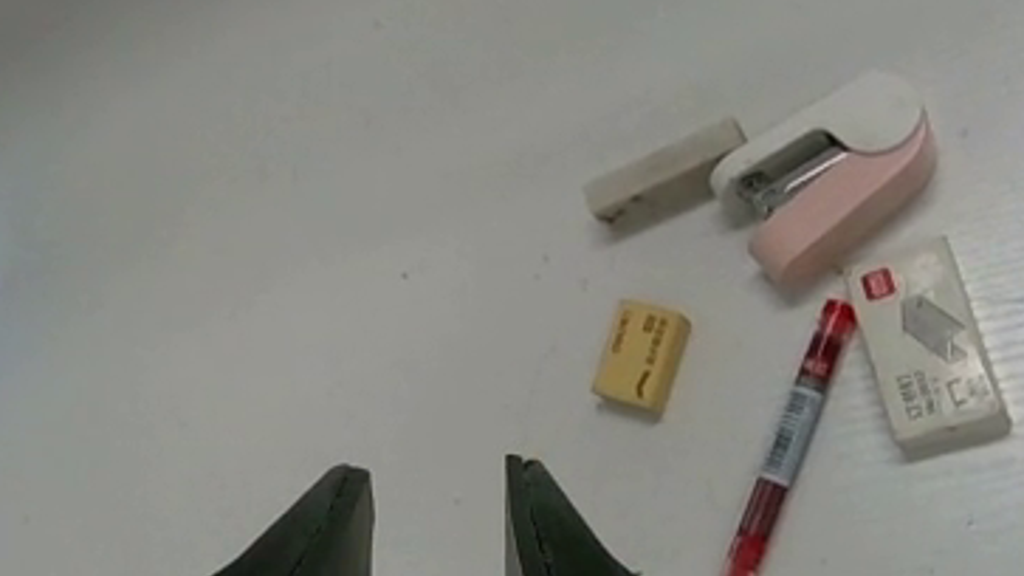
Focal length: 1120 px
Prompt: Which horizontal direction in the camera image points from the yellow eraser toward the pink stapler: right or left?
Response: Right

Prompt: Is a leftward move in the image the correct choice for getting from the pink stapler to the yellow eraser?
Response: Yes

